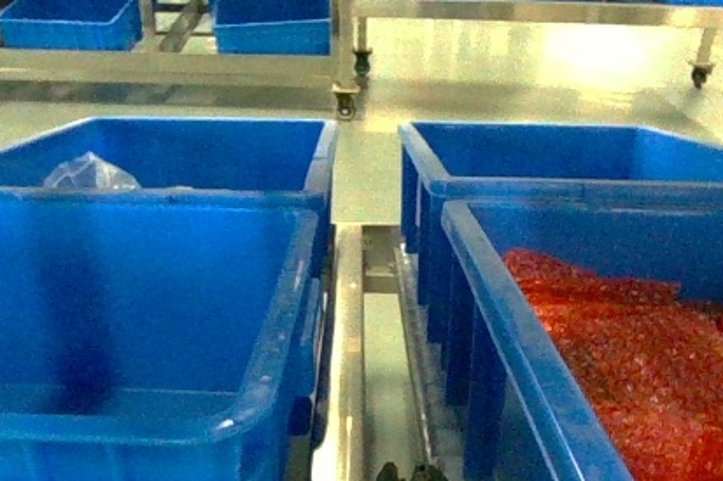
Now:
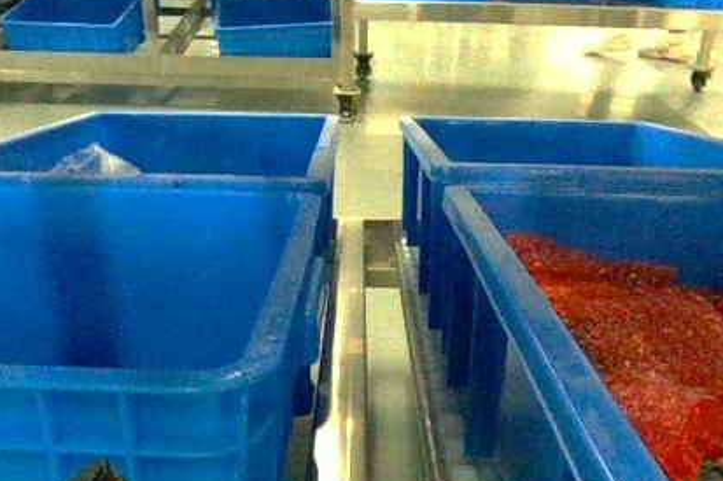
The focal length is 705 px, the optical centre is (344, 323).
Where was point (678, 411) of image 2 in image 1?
[681, 443]
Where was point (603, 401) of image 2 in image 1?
[604, 453]
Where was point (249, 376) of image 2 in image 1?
[242, 425]
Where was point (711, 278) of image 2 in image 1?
[715, 294]
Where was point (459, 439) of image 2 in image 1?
[458, 458]
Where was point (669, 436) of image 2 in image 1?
[672, 470]
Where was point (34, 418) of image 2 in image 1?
[22, 469]
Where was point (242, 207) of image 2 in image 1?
[238, 223]
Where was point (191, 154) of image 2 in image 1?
[188, 160]
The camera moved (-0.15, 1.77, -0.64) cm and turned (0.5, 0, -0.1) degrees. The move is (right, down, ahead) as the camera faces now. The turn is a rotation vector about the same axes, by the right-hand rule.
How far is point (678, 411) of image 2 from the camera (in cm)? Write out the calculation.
In image 1: (681, 443)
Lens distortion: small
Without the rotation = (681, 443) rotated by (-0.5, 0, 0.1) degrees = (681, 450)
Shift in y = 450 − 411 = 39 px
Pixels from centre = 450 − 323 = 127 px
Depth = (focal length × move down − pixels from centre × move ahead) ÷ shift = (705 × 1.77 − 127 × (-0.64)) ÷ 39 = (1247.85 − (-81.28)) ÷ 39 = 1329.13 ÷ 39 = 34.1 cm
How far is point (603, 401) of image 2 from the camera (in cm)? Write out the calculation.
In image 1: (604, 453)
Lens distortion: small
Without the rotation = (604, 453) rotated by (-0.5, 0, 0.1) degrees = (604, 460)
Shift in y = 460 − 401 = 59 px
Pixels from centre = 460 − 323 = 137 px
Depth = (focal length × move down − pixels from centre × move ahead) ÷ shift = (705 × 1.77 − 137 × (-0.64)) ÷ 59 = (1247.85 − (-87.68)) ÷ 59 = 1335.53 ÷ 59 = 22.6 cm
